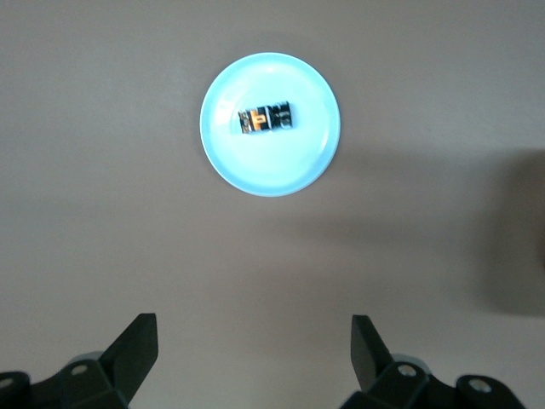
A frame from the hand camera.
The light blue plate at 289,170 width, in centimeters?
18.7 centimeters
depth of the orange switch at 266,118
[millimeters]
418 millimeters
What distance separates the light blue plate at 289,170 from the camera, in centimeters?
46.1 centimeters
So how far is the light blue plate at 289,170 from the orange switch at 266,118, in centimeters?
8.1 centimeters
